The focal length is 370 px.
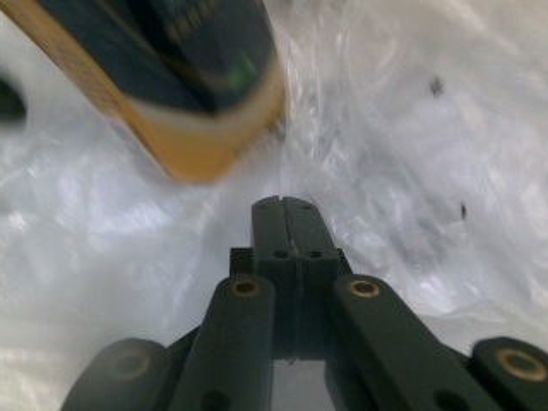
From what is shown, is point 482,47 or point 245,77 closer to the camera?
point 245,77

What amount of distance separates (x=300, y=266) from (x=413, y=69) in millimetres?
110

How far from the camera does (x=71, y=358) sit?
0.352 feet

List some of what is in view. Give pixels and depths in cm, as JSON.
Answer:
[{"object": "bag", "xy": [418, 172], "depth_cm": 13.4}]

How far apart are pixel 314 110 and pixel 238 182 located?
0.139 feet

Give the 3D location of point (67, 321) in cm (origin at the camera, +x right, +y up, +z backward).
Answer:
(-6.7, -3.7, -11.5)

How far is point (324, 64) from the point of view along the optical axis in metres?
0.15

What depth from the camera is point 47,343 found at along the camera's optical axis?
11.2 cm

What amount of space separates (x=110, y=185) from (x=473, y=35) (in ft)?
0.50

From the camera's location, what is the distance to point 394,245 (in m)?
0.12

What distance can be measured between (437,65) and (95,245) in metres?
0.15

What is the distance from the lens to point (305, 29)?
16.1 cm

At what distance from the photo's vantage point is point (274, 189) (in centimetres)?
13.3

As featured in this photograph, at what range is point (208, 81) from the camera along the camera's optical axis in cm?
8.6

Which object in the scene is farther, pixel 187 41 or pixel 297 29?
pixel 297 29

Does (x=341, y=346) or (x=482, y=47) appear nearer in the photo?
(x=341, y=346)

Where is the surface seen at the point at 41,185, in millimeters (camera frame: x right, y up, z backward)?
(-95, 8, -145)

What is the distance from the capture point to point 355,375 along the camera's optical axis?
2.57 inches
